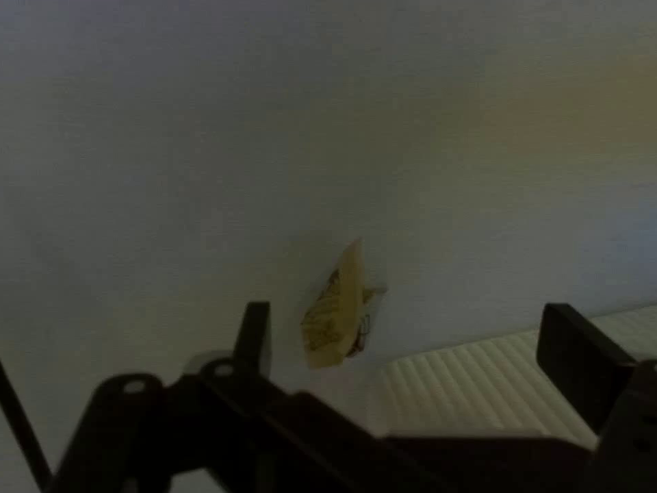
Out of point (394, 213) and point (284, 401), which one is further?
point (394, 213)

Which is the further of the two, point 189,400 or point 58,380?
point 58,380

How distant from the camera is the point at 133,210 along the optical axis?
182 millimetres

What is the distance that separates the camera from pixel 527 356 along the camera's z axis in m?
0.22

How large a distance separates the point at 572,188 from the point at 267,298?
0.13m

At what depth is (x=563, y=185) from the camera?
0.679 feet

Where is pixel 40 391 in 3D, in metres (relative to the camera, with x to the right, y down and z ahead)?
(-0.119, 0.060, 0.203)

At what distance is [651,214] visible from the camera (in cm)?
21.9

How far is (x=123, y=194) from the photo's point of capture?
17.9 centimetres

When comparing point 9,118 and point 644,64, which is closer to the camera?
point 9,118

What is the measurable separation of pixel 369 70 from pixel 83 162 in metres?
0.10

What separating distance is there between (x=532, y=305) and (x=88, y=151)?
0.630ft

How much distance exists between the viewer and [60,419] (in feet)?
0.69

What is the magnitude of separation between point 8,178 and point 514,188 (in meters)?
0.19

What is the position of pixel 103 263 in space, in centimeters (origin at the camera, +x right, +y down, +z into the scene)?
(-8.5, 0.6, 18.7)

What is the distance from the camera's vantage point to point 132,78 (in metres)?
0.17

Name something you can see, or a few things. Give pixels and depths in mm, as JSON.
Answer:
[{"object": "small crumpled yellowish wrapper", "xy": [334, 322], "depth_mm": 187}]

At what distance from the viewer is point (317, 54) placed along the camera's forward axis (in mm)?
172
